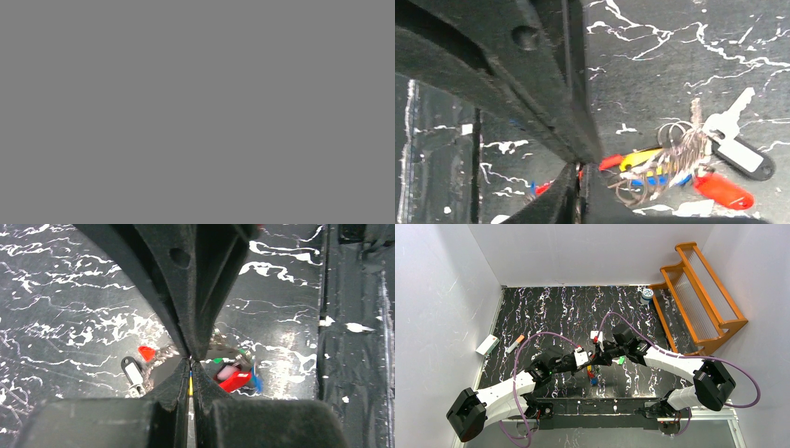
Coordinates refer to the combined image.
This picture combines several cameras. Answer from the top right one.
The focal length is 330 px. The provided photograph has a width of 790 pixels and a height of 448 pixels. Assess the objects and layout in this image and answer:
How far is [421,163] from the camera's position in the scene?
11.88 inches

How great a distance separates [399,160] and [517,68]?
26.0 cm

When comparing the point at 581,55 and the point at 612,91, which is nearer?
the point at 581,55

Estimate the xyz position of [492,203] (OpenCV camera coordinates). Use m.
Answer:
(-0.087, 0.080, 0.278)

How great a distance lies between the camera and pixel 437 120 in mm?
311

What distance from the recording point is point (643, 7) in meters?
0.298

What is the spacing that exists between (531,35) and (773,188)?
22.4cm

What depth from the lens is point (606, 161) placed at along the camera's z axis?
0.268m

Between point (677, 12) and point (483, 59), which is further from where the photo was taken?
point (677, 12)

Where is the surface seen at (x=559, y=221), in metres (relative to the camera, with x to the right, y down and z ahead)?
(-0.008, 0.027, 0.078)

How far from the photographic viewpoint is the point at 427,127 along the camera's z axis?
31.0cm

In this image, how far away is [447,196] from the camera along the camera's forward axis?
290 millimetres

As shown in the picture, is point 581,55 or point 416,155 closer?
point 581,55

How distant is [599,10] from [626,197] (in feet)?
0.558

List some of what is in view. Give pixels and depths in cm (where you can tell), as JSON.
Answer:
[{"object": "thin wire keyring", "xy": [670, 132]}, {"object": "keys", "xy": [687, 166], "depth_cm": 25.5}]

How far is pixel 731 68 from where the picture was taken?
10.57 inches

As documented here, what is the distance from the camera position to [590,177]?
117 mm

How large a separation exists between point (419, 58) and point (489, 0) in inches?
1.14
